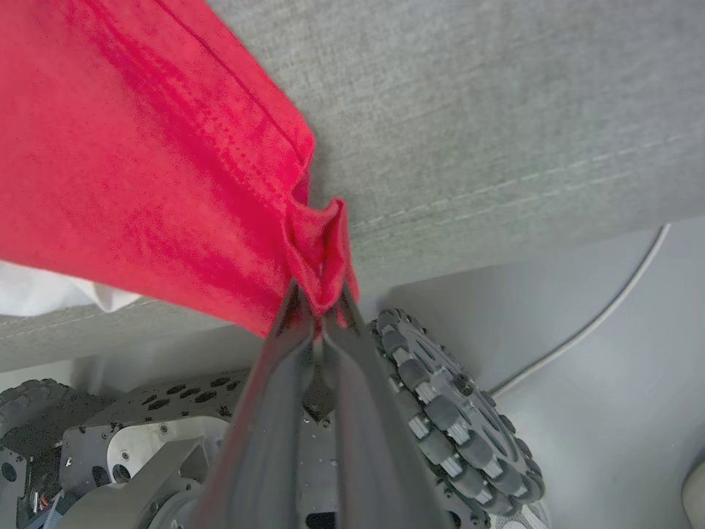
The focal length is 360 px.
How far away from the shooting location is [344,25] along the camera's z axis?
8.9 centimetres

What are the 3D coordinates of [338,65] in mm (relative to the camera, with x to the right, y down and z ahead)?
(-4, -52, 93)

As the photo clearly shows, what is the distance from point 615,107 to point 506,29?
35 millimetres

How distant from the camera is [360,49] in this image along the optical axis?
9.1 centimetres

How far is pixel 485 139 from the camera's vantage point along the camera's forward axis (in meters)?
0.099

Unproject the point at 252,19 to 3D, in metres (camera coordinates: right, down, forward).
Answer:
(-0.026, -0.063, 0.088)

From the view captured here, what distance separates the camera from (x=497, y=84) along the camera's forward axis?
9.3 centimetres

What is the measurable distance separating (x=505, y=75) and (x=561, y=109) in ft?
0.058

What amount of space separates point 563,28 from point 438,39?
29 millimetres

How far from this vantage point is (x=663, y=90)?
93 millimetres

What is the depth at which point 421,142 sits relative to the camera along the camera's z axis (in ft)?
0.329

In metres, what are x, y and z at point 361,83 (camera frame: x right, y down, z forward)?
(0.002, -0.048, 0.094)

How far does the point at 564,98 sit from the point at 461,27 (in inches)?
1.26

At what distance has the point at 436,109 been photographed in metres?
0.096

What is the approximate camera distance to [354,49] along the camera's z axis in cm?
9.1

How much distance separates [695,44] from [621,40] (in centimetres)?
1.8

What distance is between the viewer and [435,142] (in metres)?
0.100
